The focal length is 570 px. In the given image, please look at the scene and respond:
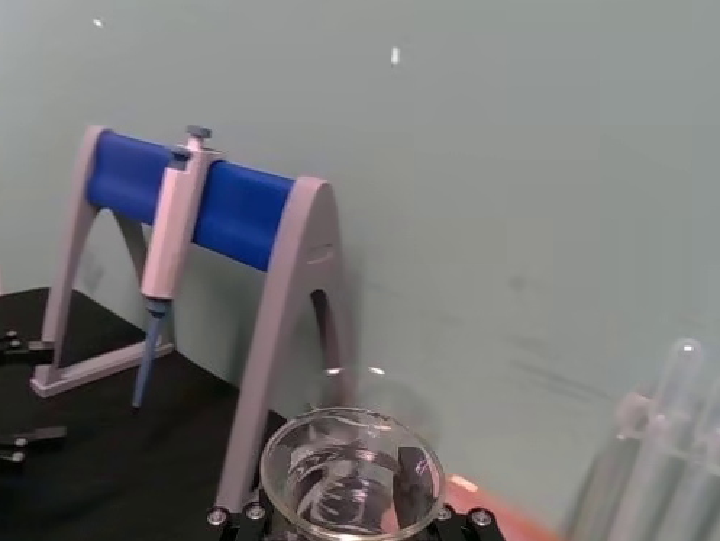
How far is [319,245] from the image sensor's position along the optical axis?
16.00 inches

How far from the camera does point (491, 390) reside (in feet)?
1.45

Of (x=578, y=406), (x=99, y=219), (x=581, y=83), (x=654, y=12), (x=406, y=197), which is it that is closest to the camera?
(x=654, y=12)

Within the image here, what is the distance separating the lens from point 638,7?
33.7 centimetres

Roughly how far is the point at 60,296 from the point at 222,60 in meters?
0.28

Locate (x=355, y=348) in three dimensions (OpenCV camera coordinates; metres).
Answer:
(-0.005, 0.071, 0.519)

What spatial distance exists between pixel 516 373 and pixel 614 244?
11.8 centimetres

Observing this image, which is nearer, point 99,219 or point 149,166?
point 149,166

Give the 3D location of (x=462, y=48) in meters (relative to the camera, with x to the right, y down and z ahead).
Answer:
(0.070, -0.153, 0.403)

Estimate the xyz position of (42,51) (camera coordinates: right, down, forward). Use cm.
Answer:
(-43.9, -30.3, 76.2)

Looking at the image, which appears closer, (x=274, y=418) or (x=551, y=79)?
(x=551, y=79)

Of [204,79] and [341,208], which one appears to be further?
[204,79]

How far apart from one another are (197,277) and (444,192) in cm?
33.4

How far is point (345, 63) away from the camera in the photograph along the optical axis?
18.28 inches

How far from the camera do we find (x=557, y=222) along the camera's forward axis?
0.39 metres

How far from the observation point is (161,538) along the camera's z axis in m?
0.42

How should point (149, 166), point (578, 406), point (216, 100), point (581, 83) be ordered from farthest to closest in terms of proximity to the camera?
point (216, 100) > point (149, 166) > point (578, 406) > point (581, 83)

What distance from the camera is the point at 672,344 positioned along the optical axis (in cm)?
36.0

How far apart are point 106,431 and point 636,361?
457 mm

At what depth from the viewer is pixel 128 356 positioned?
645 mm

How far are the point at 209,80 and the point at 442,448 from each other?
1.360 feet

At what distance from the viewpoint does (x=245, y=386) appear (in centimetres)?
41.0

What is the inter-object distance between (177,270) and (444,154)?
0.22 metres
